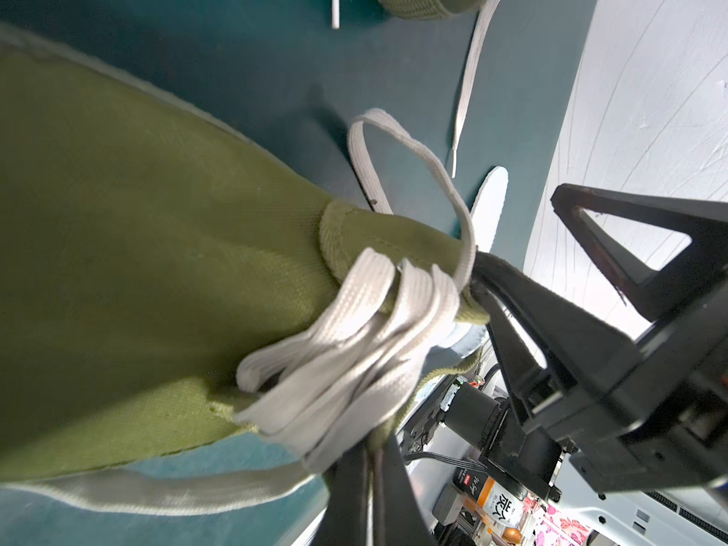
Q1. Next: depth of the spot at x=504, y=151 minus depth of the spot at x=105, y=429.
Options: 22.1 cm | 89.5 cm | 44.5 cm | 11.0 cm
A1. 22.1 cm

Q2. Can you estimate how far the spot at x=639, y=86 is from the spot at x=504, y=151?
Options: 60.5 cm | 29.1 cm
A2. 29.1 cm

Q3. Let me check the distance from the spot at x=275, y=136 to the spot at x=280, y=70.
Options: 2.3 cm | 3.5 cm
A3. 2.3 cm

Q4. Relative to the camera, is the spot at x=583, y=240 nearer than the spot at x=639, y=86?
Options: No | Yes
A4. Yes

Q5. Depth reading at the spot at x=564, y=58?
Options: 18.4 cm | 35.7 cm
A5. 35.7 cm

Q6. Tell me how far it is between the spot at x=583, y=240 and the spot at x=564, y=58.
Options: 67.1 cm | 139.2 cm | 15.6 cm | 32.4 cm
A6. 32.4 cm

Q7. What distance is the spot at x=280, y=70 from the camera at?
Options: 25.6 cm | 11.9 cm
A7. 11.9 cm

